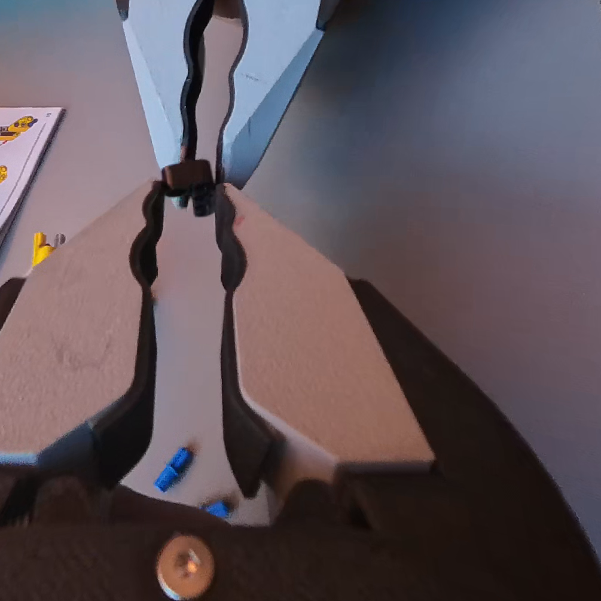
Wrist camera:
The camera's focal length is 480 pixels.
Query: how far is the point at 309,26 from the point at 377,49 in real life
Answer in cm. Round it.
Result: 12 centimetres.
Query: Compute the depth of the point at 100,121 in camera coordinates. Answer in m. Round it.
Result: 0.24 metres.
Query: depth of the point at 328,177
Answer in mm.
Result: 218 millimetres.
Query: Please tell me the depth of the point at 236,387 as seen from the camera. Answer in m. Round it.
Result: 0.08 metres.
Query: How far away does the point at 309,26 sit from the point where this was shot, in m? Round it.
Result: 0.14 metres.
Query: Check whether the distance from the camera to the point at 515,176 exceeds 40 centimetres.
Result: No.
